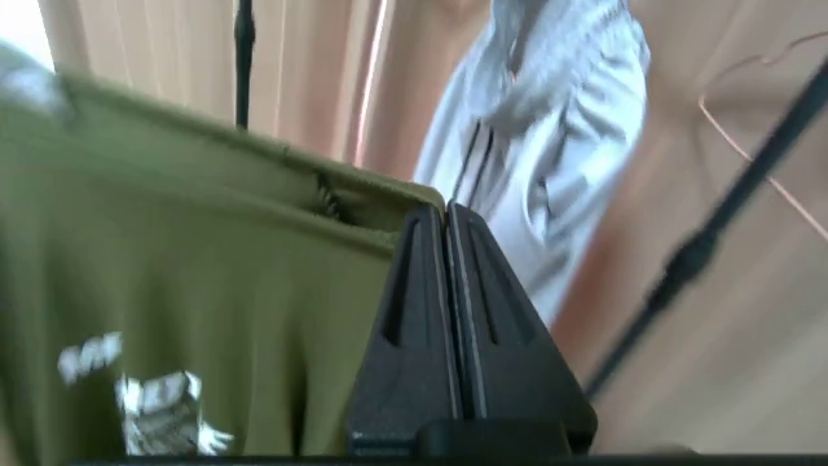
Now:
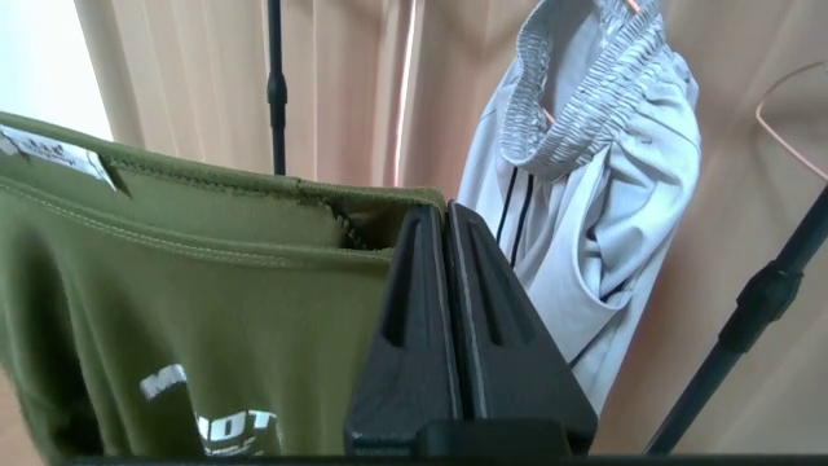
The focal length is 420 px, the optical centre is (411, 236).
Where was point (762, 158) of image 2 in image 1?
[702, 143]
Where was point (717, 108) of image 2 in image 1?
[669, 91]
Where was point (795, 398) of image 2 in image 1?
[702, 362]
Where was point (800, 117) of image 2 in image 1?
[737, 106]
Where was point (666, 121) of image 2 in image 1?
[620, 78]
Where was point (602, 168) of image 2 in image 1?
[557, 123]
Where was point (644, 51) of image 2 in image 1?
[607, 12]
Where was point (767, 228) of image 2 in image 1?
[699, 208]
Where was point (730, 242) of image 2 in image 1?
[666, 220]
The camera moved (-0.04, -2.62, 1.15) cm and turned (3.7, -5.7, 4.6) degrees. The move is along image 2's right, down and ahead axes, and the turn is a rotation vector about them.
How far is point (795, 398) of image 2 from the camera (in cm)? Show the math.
In image 1: (702, 362)
Lens distortion: small
Corrected for the turn = (702, 362) rotated by (-3.7, 5.7, -4.6) degrees = (788, 376)
Shift in y = 376 - 398 = -22 px
Pixels from centre = 376 - 236 = 140 px
Depth = (focal length * move down - pixels from centre * move ahead) / shift = (420 * (-2.62) - 140 * 1.15) / (-22) = (-1100.4 - 161) / (-22) = -1261.4 / (-22) = 57.3 cm
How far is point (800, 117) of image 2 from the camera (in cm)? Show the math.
In image 1: (737, 106)
Lens distortion: small
Corrected for the turn = (737, 106) rotated by (-3.7, 5.7, -4.6) degrees = (790, 96)
Shift in y = 96 - 117 = -21 px
Pixels from centre = 96 - 236 = -140 px
Depth = (focal length * move down - pixels from centre * move ahead) / shift = (420 * (-2.62) - (-140) * 1.15) / (-21) = (-1100.4 - (-161)) / (-21) = -939.4 / (-21) = 44.7 cm
